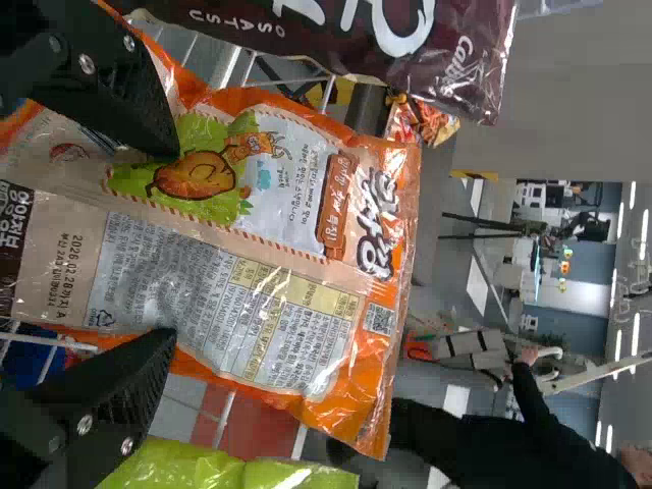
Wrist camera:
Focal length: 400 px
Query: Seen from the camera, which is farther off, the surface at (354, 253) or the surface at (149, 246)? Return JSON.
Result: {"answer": "surface at (354, 253)"}
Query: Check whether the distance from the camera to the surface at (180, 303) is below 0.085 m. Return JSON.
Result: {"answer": false}
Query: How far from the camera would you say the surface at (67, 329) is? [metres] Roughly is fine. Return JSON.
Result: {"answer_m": 0.16}
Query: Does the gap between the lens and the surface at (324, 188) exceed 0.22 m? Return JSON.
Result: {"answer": false}
